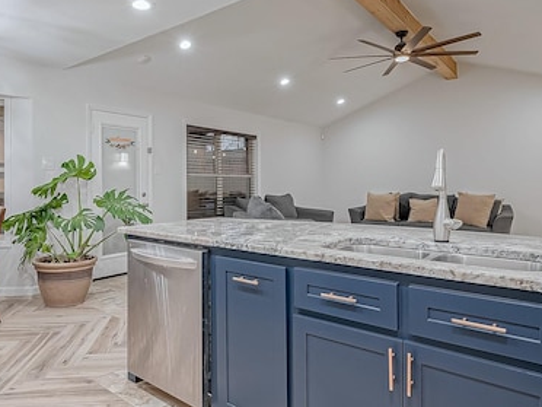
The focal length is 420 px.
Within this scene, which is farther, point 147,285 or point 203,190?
point 203,190

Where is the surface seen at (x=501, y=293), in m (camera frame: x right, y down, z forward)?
(0.66, 0.26, 1.34)

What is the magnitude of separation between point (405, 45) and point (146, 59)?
2870 millimetres

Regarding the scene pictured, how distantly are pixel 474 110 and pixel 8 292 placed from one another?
7.50 meters

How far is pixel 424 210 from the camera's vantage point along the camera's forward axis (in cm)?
685

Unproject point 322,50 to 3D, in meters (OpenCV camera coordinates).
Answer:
(0.64, -2.00, 5.53)

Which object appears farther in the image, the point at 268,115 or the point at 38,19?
the point at 268,115

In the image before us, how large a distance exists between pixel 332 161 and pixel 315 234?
686 cm

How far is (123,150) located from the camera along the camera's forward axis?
492cm

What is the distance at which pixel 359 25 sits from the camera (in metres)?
5.24

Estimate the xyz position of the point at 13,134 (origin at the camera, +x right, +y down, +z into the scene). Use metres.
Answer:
(-2.62, -0.70, 3.95)

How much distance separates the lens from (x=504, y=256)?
180 cm

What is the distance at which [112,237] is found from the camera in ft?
16.0

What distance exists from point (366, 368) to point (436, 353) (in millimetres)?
256

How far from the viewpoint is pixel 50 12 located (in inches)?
109

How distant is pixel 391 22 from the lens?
4.80m

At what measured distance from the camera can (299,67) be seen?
5.82 meters

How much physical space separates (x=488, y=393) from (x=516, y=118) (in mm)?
7072

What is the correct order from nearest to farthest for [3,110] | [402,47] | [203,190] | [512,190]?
[3,110], [402,47], [203,190], [512,190]

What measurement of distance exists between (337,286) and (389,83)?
22.6 ft

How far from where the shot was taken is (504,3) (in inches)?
166

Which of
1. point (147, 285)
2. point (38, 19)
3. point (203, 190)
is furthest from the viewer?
point (203, 190)

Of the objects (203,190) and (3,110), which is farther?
(203,190)
